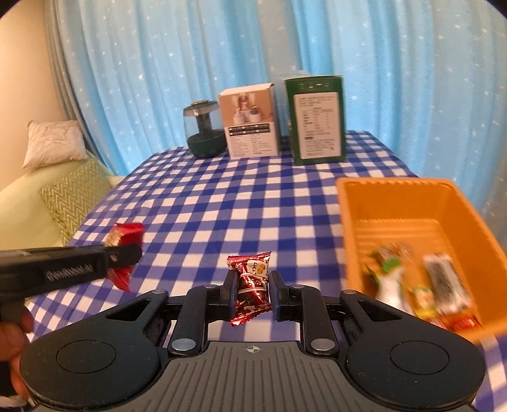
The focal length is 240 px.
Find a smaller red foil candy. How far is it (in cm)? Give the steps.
Location: (252, 282)
Opposite edges: (248, 255), (251, 319)
Span in pixels = √((251 − 248)² + (319 − 255)²) = 64 px
Real span ≈ 3.9 cm
Depth = focal length × real span / span in pixels = 240 × 3.9 / 64 = 14.6 cm
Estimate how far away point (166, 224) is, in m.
0.430
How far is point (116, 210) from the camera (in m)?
0.508
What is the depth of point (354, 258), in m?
0.217
